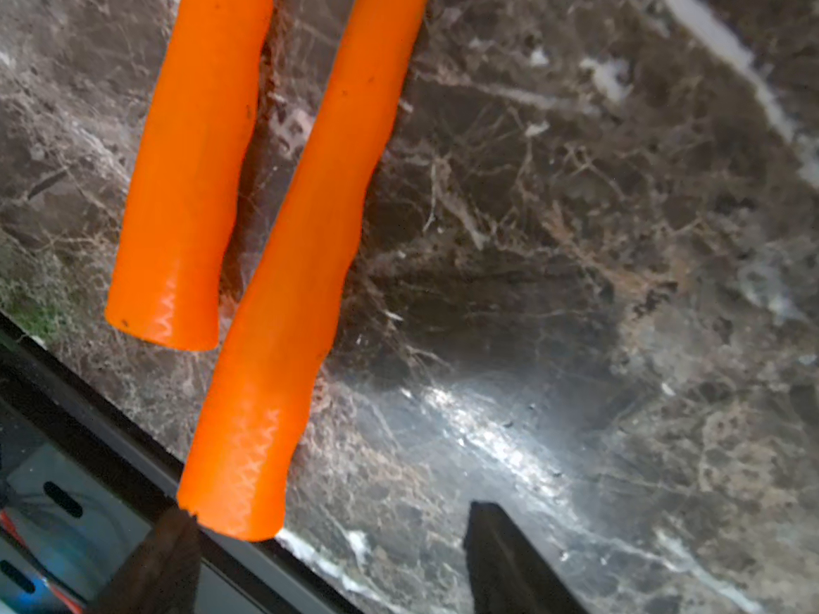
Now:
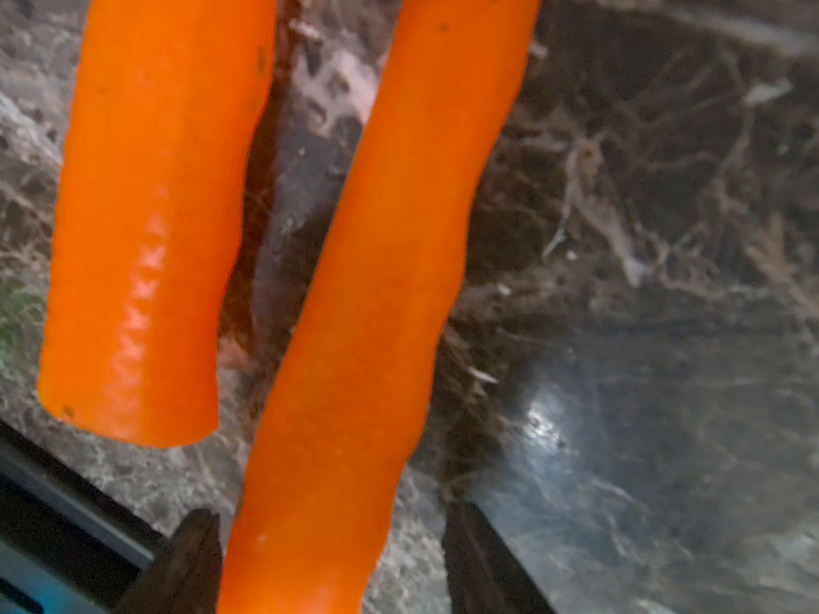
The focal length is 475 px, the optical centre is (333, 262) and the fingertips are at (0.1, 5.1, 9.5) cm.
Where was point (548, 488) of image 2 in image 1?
[442, 400]
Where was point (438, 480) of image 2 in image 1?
[369, 398]
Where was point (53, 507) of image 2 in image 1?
[94, 433]
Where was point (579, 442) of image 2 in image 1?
[459, 363]
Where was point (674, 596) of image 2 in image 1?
[543, 488]
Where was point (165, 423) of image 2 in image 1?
[186, 331]
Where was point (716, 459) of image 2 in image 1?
[550, 371]
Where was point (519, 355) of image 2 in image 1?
[415, 299]
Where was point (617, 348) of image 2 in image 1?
[475, 292]
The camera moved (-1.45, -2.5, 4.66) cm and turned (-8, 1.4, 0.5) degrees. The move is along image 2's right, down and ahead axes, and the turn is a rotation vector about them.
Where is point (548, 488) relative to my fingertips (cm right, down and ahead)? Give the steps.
Same point in image 1: (442, 400)
Lens distortion: small
With the camera's turn undone = (442, 400) rotated by (8, -1.4, -0.5) degrees = (428, 329)
Disparity in y = 329 - 488 = -159 px
Pixels from centre = 329 - 262 = 67 px
Depth = (focal length * move down - pixels from centre * move ahead) / disparity = (475 * (-2.5) - 67 * 4.66) / (-159) = (-1187.5 - 312.22) / (-159) = -1499.72 / (-159) = 9.4 cm
Right of the camera: about 4.3 cm
Down from the camera: about 4.2 cm
Offset = (right, down, depth) - fingertips = (4.3, 4.2, 9.4) - (0.1, 5.1, 9.5) = (4.2, -0.9, -0.1) cm
Would closing now pinch that exact spot? maybe
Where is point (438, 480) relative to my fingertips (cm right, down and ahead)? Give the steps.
Same point in image 1: (369, 398)
Lens distortion: small
With the camera's turn undone = (369, 398) rotated by (8, -1.4, -0.5) degrees = (357, 328)
Disparity in y = 328 - 480 = -152 px
Pixels from centre = 328 - 262 = 66 px
Depth = (focal length * move down - pixels from centre * move ahead) / disparity = (475 * (-2.5) - 66 * 4.66) / (-152) = (-1187.5 - 307.56) / (-152) = -1495.06 / (-152) = 9.8 cm
Right of the camera: about 2.2 cm
Down from the camera: about 4.2 cm
Offset = (right, down, depth) - fingertips = (2.2, 4.2, 9.8) - (0.1, 5.1, 9.5) = (2.1, -0.9, 0.3) cm
Would closing now pinch that exact spot? maybe
